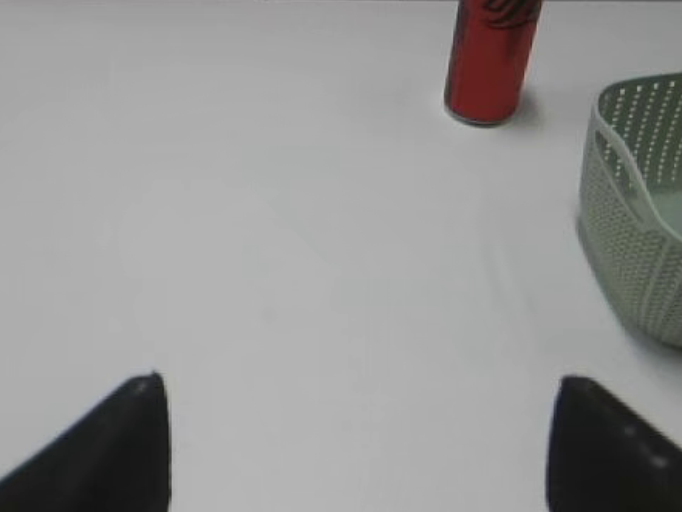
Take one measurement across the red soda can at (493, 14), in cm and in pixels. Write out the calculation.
True size ≈ 5.3 cm
Opposite edges: (457, 8), (537, 22)
Size in pixels = √((537 - 457)² + (22 - 8)²) = 81 px
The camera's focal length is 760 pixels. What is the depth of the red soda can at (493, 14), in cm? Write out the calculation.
Depth = focal length · true size / size in pixels = 760 · 5.3 / 81 = 49.7 cm
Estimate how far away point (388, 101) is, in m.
0.57
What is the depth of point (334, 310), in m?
0.43
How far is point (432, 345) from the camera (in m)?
0.41
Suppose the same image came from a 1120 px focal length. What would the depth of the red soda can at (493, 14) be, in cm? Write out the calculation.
Depth = focal length · true size / size in pixels = 1120 · 5.3 / 81 = 73.3 cm
